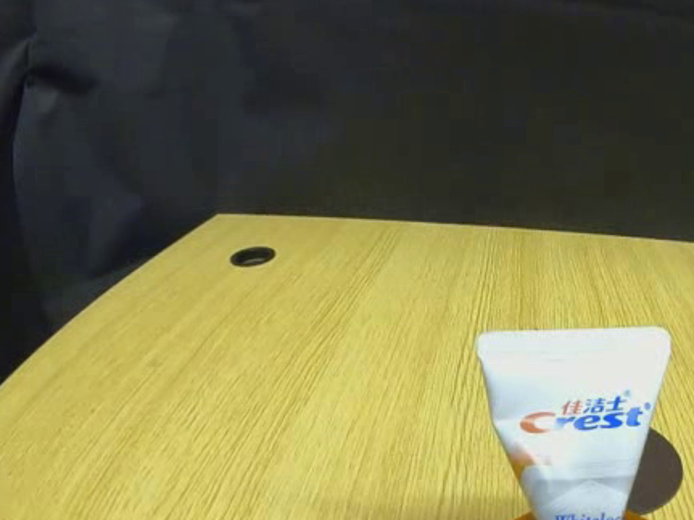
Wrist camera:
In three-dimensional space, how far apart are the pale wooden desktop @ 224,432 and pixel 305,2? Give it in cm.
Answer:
45.9 cm
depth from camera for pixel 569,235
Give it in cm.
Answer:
55.7 cm
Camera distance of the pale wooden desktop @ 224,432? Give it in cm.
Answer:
35.8 cm
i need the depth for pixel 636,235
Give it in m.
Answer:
0.538 m
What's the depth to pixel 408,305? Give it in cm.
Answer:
48.6 cm
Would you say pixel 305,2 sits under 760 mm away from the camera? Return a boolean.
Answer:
True
